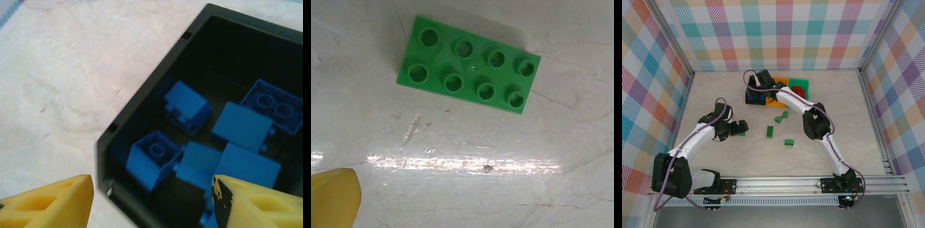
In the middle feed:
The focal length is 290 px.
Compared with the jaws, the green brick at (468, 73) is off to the left.
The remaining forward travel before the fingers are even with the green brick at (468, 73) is 2 in.
